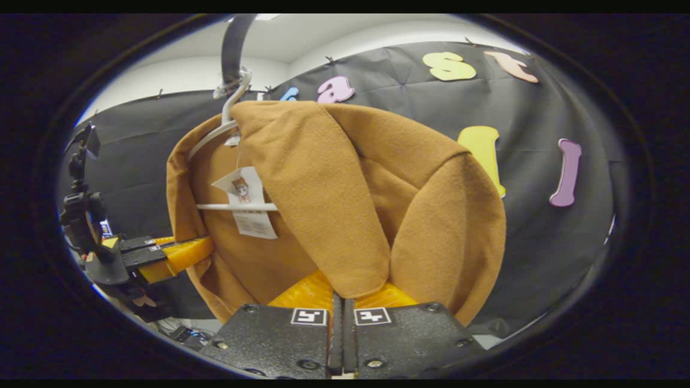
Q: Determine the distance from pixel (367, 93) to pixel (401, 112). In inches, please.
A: 6.7
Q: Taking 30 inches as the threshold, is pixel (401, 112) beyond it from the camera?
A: no
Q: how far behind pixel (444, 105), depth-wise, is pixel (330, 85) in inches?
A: 9.2
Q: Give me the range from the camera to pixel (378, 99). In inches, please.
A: 22.6
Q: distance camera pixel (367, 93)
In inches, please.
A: 23.2
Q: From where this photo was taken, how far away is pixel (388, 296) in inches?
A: 3.4
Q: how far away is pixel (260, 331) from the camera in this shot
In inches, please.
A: 1.7
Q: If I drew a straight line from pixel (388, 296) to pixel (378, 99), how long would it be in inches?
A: 26.9
